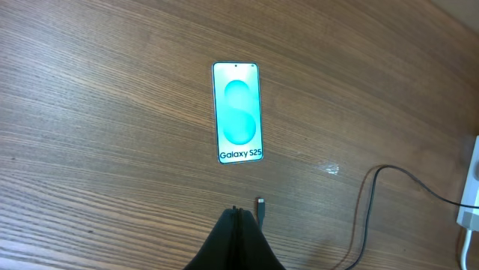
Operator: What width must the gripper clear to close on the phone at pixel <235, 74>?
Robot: approximately 68 mm
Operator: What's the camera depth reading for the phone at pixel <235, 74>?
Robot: approximately 352 mm
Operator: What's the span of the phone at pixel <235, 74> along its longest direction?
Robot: approximately 145 mm
